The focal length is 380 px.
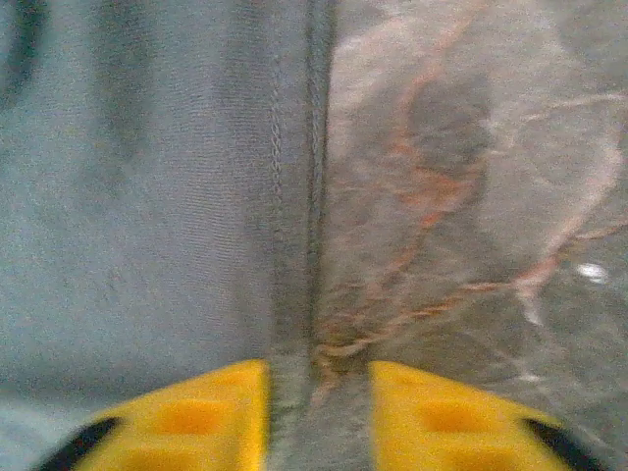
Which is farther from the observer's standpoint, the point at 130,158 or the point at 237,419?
the point at 130,158

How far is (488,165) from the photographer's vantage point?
74mm

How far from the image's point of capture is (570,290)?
76 millimetres

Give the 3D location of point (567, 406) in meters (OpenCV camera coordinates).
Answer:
(0.053, 0.037, 0.081)

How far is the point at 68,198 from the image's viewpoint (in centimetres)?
9.9

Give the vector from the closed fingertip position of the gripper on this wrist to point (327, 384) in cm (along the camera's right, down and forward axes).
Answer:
(0.2, 0.2, 0.0)

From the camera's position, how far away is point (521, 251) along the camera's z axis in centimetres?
7.6

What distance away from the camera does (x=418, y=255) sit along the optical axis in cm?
8.1

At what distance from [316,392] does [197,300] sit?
1.47 inches

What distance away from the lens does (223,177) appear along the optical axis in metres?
0.086

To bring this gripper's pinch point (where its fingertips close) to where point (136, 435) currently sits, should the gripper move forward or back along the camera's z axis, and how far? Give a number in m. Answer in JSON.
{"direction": "back", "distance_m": 0.033}

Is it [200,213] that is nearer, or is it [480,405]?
[480,405]

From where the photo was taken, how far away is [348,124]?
0.078m

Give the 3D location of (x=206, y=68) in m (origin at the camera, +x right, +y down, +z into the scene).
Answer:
(-0.024, -0.035, 0.082)

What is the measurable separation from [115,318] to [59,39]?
0.071 m

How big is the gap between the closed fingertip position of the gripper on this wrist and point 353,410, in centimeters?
1.2

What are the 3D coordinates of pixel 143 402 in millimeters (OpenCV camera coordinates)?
(-32, 31, 69)

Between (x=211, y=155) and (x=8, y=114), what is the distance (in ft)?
0.192

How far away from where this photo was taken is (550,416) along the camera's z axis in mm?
82

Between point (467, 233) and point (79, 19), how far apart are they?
0.329 ft

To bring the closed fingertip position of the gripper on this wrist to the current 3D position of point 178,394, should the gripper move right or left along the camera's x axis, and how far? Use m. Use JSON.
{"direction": "left", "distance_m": 0.027}

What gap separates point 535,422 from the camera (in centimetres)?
6.3

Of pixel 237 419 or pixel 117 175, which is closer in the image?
pixel 237 419

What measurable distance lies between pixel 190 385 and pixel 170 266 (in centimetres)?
3.2
